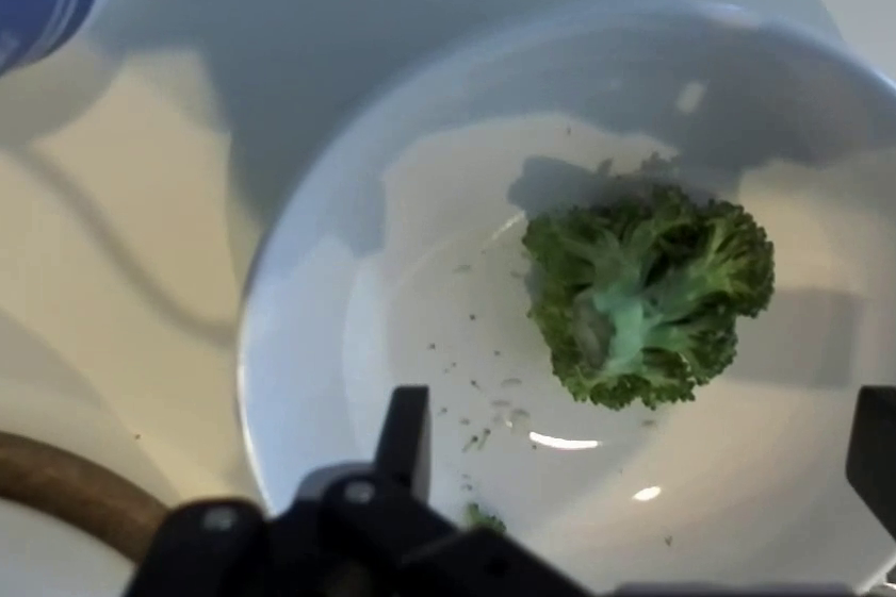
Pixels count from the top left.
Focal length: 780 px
Operator: If this photo were cut into a left photo and a right photo, which one, right or left, would the broccoli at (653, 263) mostly fit into?
Robot: right
Operator: Using clock directions with 12 straight ahead, is the broccoli nearer 3 o'clock or 9 o'clock for someone in front of the camera facing it?
Robot: 9 o'clock
